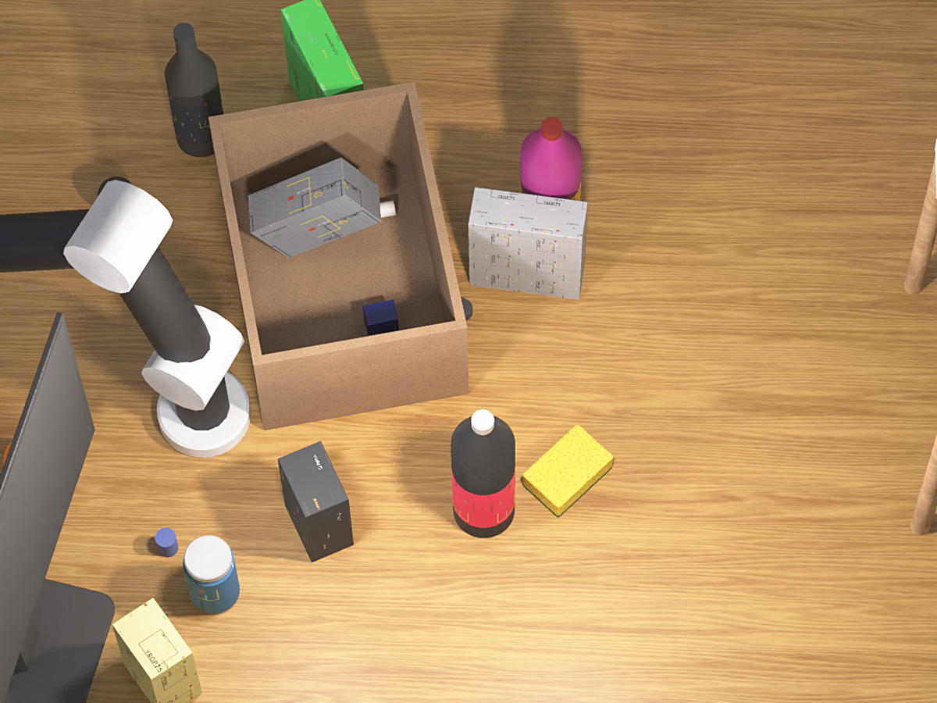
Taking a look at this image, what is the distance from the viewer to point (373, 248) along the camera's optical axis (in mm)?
4846

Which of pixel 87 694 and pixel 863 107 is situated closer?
pixel 87 694

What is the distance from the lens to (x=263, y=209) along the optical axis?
476.5 cm

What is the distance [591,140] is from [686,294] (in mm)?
290

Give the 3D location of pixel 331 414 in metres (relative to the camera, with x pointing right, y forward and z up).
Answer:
(-0.197, 4.718, -0.090)

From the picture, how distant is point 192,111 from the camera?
4.791 meters

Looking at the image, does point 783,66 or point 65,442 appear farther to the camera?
point 783,66

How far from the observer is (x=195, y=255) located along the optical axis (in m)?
4.847

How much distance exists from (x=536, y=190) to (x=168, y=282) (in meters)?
0.593

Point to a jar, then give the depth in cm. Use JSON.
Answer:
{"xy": [211, 574], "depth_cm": 448.9}

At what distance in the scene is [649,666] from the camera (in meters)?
4.565

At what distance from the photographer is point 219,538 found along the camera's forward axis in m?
4.513

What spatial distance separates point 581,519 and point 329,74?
2.417 feet

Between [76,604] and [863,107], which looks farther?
[863,107]

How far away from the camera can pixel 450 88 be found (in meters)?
4.964

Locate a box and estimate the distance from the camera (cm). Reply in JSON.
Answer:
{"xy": [314, 208], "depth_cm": 471.6}

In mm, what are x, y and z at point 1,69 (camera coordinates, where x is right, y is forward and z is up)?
(-708, 4986, 427)

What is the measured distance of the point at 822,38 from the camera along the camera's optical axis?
499.5cm

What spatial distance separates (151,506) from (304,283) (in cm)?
41.1
